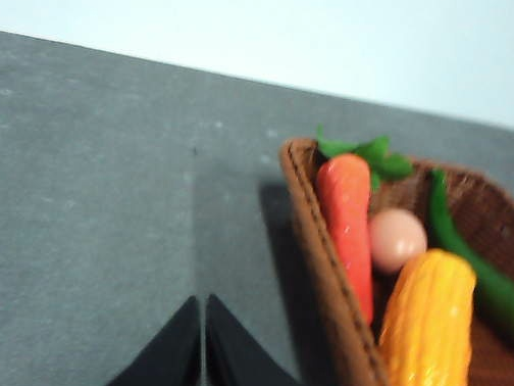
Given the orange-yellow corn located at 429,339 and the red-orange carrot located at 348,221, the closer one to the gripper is the orange-yellow corn.
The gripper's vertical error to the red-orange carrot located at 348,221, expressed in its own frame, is 6 centimetres down.
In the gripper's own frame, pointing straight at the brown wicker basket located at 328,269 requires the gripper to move down.
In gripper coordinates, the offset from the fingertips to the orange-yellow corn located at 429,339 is 11 centimetres right, 8 centimetres down and 9 centimetres forward.
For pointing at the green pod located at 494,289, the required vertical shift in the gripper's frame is down.
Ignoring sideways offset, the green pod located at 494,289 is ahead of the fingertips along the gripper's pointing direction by 17 centimetres.
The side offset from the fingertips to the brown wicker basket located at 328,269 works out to 7 centimetres right.
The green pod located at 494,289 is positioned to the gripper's right.
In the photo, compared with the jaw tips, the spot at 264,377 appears lower.
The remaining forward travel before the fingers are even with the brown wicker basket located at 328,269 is 12 centimetres.
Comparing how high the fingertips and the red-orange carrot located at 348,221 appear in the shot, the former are lower.
